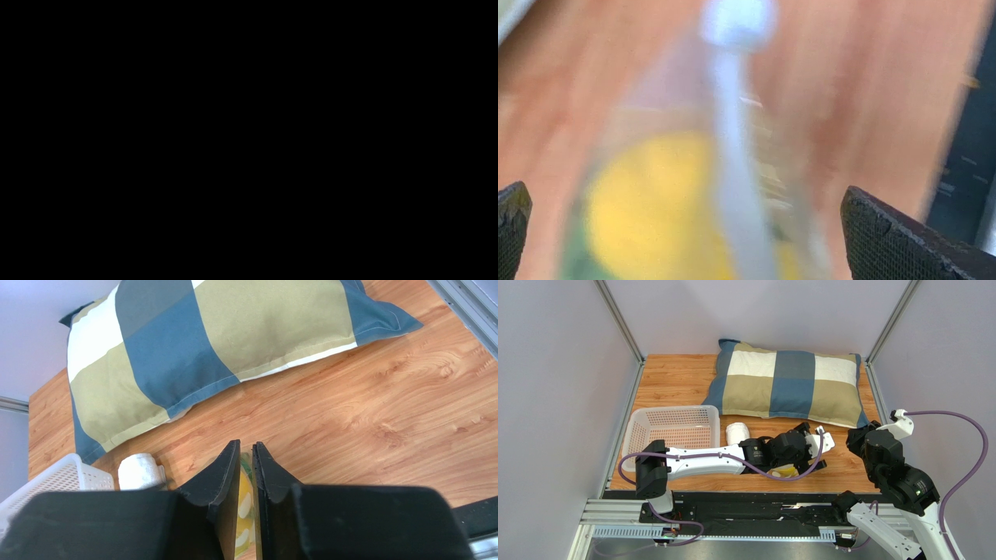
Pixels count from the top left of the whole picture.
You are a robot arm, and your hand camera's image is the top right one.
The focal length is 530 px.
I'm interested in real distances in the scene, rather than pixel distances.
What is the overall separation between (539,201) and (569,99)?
0.07 metres

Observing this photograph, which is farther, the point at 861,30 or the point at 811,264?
the point at 861,30

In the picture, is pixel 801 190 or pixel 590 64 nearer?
pixel 801 190

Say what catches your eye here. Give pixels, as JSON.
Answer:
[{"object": "zip-top bag", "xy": [734, 150]}, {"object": "slider", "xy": [738, 15]}]

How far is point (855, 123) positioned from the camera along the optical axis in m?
0.35

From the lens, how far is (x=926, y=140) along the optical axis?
34.1cm

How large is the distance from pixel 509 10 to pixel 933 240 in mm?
307

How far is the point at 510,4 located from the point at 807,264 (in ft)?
0.81

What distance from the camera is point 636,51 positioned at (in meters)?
0.37

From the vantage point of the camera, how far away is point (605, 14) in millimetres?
382

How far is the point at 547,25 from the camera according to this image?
1.268ft

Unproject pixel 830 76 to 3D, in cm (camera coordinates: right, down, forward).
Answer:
(5.3, -4.2, 35.5)

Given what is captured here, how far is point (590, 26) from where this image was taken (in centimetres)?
38.2

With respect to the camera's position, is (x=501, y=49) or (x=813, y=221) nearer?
(x=813, y=221)

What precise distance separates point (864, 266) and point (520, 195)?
0.09 m

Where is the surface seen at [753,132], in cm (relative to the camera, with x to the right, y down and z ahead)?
(0.3, -0.5, 35.3)

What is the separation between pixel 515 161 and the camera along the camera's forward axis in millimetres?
367

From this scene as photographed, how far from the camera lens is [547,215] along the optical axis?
0.36 m
